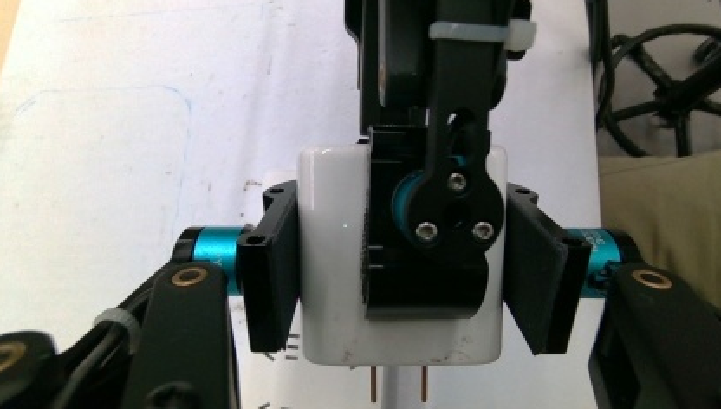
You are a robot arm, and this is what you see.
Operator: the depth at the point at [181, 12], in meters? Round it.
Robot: It's 0.33m away.
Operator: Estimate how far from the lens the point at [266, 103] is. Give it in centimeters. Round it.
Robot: 29cm, roughly.
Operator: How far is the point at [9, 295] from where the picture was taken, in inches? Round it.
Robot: The point at [9, 295] sits about 12in away.
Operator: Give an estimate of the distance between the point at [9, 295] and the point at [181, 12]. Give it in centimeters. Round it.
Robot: Close to 27cm.
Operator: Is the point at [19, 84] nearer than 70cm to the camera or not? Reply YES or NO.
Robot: YES
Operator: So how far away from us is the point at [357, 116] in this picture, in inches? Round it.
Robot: About 11in.
